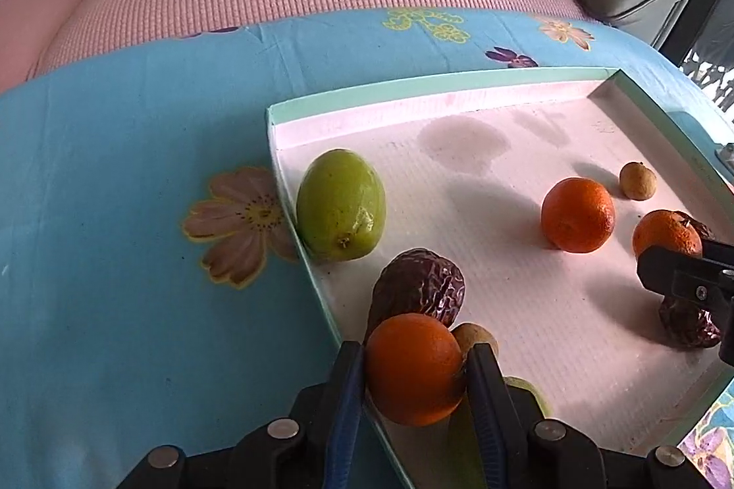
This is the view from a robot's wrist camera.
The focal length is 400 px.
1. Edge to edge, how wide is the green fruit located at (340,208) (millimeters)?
36
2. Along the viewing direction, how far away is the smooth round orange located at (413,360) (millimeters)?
112
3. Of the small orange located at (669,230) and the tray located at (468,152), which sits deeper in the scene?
tray
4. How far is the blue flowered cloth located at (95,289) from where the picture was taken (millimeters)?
150
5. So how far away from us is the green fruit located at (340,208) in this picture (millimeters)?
156
